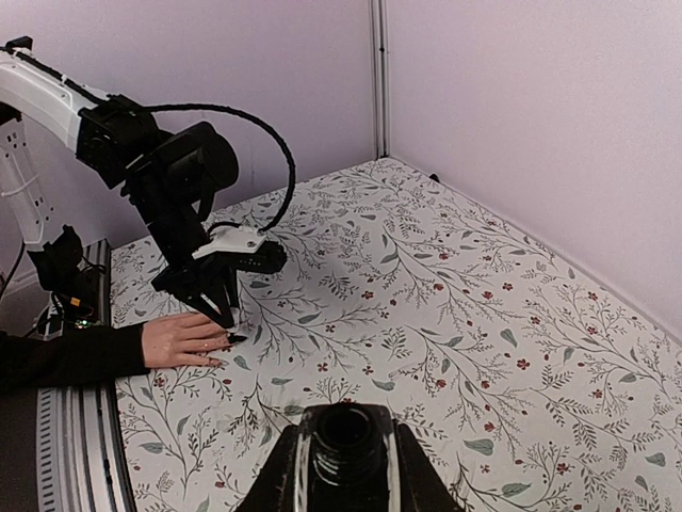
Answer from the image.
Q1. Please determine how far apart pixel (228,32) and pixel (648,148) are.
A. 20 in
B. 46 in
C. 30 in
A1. C

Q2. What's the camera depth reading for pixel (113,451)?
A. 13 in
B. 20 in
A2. A

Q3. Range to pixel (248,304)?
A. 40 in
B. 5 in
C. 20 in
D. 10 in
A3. C

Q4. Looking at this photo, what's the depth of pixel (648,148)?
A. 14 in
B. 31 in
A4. A

